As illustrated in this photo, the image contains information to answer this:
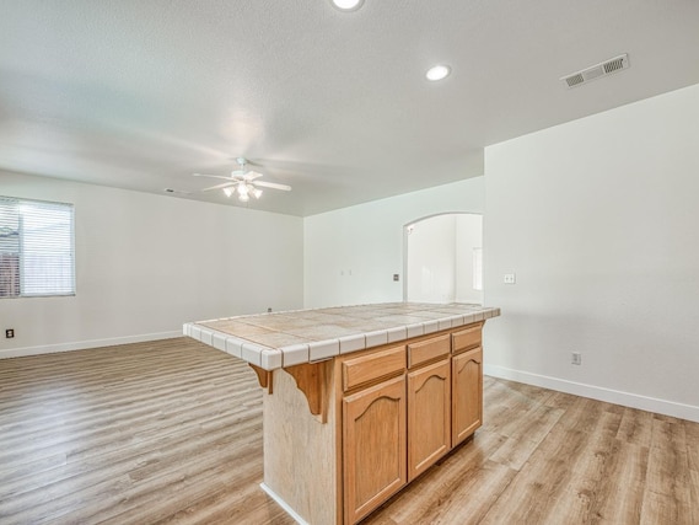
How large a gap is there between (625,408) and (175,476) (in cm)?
353

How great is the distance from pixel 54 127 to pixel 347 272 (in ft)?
16.9

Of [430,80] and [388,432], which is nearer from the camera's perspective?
[388,432]

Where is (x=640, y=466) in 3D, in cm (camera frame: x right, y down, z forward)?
(179, 125, 200)

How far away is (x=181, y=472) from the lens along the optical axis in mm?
2007

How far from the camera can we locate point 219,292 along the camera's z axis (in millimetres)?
6820

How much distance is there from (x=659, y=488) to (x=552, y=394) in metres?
1.39

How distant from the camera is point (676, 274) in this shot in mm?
2647

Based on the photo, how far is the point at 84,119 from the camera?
3.05m

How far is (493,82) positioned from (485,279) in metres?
2.10

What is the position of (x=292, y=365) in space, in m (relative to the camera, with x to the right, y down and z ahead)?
(-0.22, 0.39, 1.25)

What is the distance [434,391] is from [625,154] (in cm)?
276

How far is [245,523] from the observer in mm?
1593

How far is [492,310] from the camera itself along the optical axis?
7.97 feet

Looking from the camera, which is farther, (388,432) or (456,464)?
(456,464)

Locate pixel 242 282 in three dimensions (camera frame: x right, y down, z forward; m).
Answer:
(-2.34, 0.43, 7.17)

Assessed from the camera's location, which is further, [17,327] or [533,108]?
[17,327]

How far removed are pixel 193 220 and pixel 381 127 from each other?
4676mm

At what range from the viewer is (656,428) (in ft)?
8.11

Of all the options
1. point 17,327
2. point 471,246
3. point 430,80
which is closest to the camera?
point 430,80

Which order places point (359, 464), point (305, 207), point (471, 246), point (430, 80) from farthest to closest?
point (471, 246), point (305, 207), point (430, 80), point (359, 464)

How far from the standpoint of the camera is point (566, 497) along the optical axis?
5.74ft

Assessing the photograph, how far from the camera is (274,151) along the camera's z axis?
389 cm
